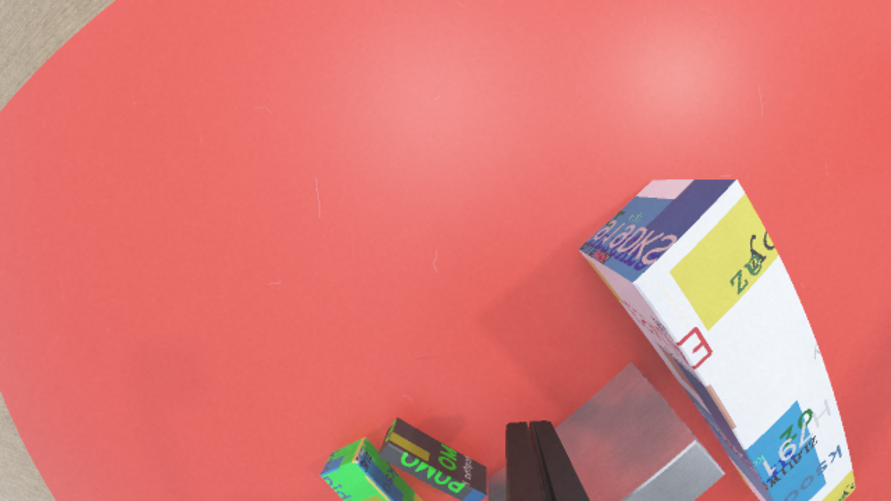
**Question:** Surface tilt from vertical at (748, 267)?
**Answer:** About 90°.

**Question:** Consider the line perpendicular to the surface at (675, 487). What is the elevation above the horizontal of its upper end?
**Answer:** About 90°.

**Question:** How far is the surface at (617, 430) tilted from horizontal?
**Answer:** About 90°.

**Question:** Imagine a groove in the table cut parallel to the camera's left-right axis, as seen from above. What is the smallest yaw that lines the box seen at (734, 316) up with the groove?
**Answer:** About 48°.

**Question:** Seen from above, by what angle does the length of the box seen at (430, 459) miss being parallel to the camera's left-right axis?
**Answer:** About 33°.

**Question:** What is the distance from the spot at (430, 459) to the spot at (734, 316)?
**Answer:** About 5.5 in.

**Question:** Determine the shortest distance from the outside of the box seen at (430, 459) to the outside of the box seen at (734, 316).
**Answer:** About 4.1 in.

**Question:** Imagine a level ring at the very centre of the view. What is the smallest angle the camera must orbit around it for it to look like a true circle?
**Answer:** About 10°.

